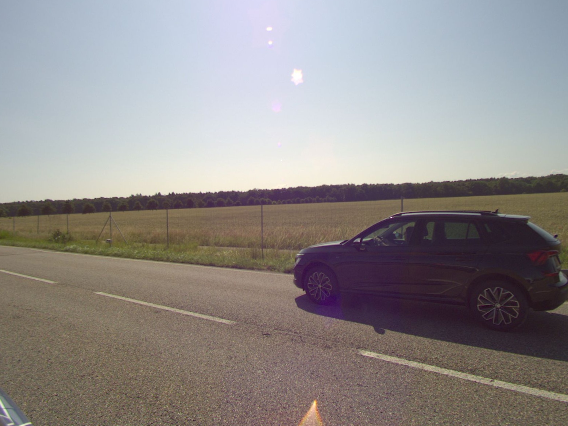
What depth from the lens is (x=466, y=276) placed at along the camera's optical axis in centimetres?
476

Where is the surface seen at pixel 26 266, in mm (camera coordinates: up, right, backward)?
(-2072, -10320, -14562)

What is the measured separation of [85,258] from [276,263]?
984 cm

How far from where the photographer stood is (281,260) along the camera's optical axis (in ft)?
40.3

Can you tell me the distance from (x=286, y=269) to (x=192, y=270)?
127 inches

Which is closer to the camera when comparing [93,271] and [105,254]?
[93,271]

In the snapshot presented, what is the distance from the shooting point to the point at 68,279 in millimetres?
10783

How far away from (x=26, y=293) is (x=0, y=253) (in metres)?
16.8

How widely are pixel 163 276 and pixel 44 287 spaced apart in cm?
301

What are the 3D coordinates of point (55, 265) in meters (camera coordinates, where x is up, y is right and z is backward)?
(-2.03, -9.08, -14.46)

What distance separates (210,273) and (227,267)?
57 centimetres

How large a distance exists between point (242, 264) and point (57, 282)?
5.44m

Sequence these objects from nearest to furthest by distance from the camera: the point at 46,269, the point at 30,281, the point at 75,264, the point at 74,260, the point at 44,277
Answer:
the point at 30,281
the point at 44,277
the point at 46,269
the point at 75,264
the point at 74,260

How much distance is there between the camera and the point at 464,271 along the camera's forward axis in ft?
16.0

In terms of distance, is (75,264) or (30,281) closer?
(30,281)

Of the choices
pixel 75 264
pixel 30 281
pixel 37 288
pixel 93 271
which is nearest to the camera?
pixel 37 288

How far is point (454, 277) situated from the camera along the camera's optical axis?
499 centimetres

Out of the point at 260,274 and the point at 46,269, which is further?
the point at 46,269

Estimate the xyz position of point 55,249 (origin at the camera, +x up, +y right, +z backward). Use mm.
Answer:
(-2149, -14050, -22349)

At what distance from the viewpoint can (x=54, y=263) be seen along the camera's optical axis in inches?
615

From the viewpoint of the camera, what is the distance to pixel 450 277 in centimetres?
499

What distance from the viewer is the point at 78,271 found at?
12.5 meters

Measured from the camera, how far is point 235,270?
10.9 meters
